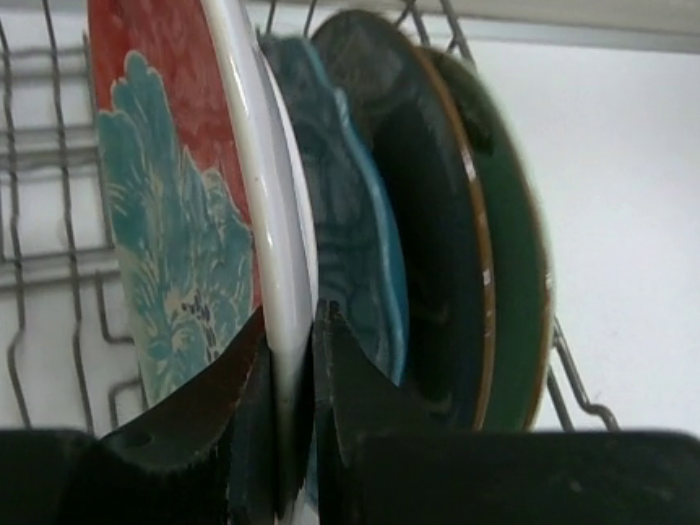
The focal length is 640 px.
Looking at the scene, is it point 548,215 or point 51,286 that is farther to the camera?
point 548,215

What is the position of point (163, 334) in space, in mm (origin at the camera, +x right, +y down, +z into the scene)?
(-69, 26, 235)

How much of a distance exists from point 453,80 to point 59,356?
252mm

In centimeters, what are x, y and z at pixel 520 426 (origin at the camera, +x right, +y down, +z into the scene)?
(5.7, 5.5, 21.9)

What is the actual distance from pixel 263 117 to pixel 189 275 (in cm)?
10.1

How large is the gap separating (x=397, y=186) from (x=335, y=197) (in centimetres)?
2.4

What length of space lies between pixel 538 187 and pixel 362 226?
12.27 inches

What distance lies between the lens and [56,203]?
0.369m

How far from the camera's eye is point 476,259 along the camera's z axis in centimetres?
19.0

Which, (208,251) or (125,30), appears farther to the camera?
(125,30)

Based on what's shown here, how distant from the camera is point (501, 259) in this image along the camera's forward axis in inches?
8.12

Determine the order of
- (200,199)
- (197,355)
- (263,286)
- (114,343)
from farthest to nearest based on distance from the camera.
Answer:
(114,343)
(197,355)
(200,199)
(263,286)

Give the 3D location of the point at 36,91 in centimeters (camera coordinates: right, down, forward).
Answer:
(-19.9, -10.8, 39.3)

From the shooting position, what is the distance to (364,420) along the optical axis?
8.2cm

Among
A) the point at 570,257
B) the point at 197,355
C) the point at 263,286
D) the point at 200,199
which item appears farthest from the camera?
the point at 570,257

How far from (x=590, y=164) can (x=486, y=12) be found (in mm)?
162

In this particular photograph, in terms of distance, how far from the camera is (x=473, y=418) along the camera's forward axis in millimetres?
202

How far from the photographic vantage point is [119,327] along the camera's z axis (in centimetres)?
35.1

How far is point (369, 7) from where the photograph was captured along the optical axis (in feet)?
1.614

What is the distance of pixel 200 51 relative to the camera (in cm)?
15.7

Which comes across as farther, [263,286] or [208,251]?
[208,251]

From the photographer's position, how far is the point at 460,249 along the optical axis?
7.64 inches

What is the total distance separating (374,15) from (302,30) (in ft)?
0.802
